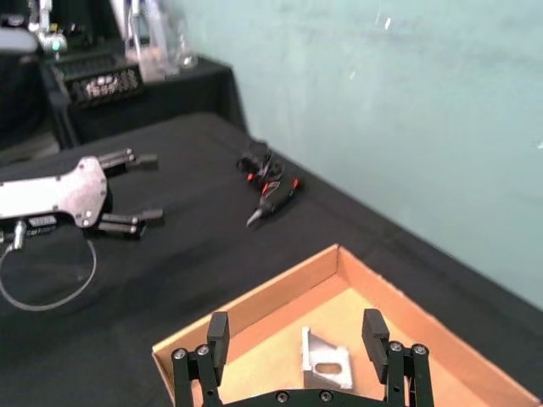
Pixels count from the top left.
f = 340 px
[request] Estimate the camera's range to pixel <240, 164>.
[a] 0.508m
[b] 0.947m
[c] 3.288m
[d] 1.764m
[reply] [a]
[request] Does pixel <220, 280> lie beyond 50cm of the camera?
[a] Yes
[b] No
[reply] [b]
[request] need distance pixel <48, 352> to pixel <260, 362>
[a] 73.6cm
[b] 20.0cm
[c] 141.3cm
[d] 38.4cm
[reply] [b]
